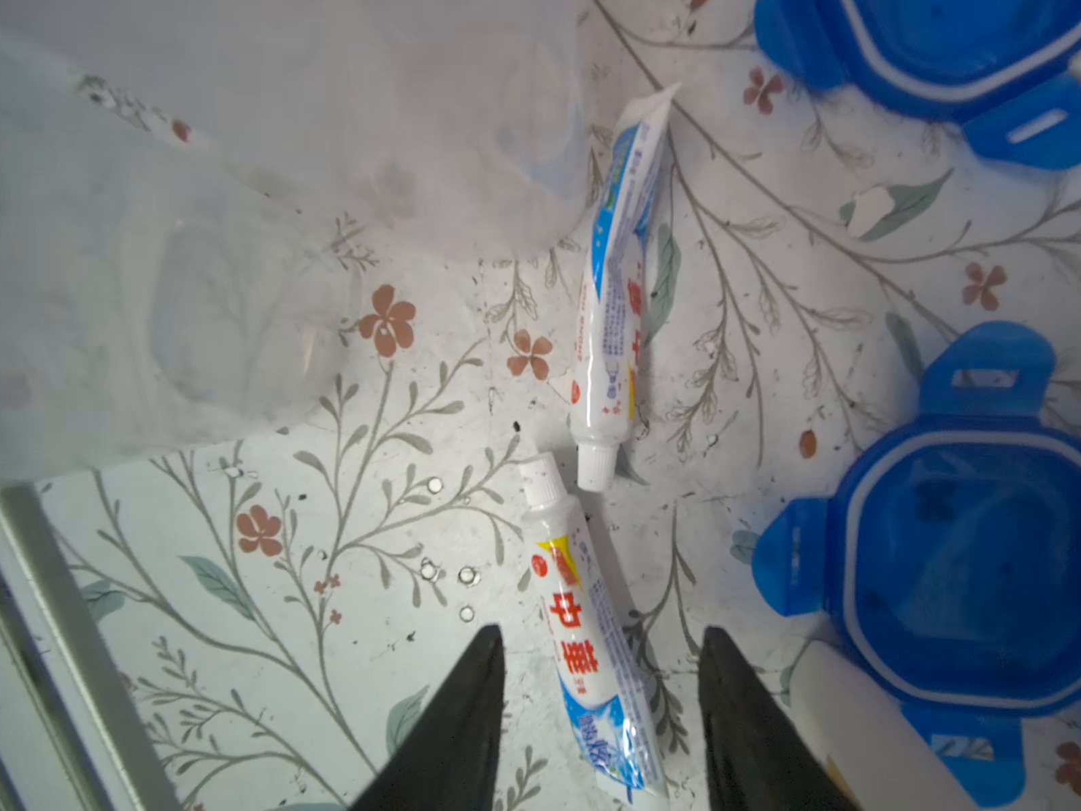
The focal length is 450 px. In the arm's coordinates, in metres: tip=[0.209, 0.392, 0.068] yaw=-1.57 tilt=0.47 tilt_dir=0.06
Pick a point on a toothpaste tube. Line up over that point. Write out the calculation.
Toothpaste tube: pixel (609, 339)
Spot straight below the gripper: (608, 577)
Error right in the image ≈ 0.000 m
Error up in the image ≈ 0.065 m
Image right, in the arm's axes = (cos(yaw), sin(yaw)) = (cos(-1.57), sin(-1.57)) = (0.001, -1.000)
Image up, in the arm's axes = (-sin(yaw), cos(yaw)) = (1.000, 0.001)
Move = error right · image right + error up · image up = 0.000 · (0.001, -1.000) + 0.065 · (1.000, 0.001) = (0.065, 0.000) m
New position = tip + move = (0.209, 0.392) + (0.065, 0.000) = (0.274, 0.392) m
Length of the move = √(0.065² + 0.000²) = 0.065 m
Already lined up (within 0.02 m)? 0.065 ≥ 0.02, so no
